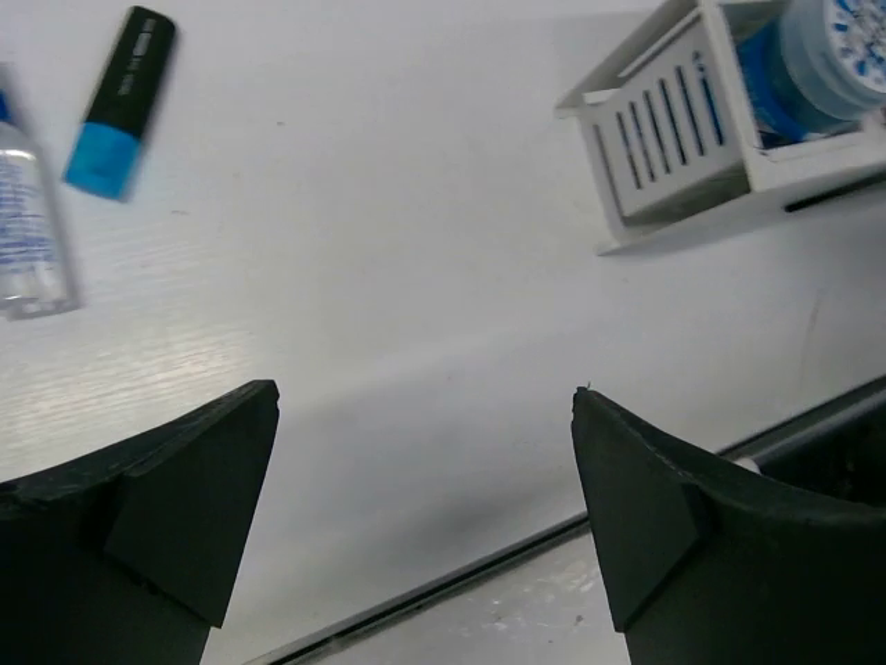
**Estimate how far from the lens the white organizer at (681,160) is. Reply in plain English.**
Relative to the camera, the white organizer sits at a depth of 29.9 cm.

**Tell me whether the white organizer is left or right of the end effector. Reply in plain English.**
Horizontally, the white organizer is offset from the gripper to the right.

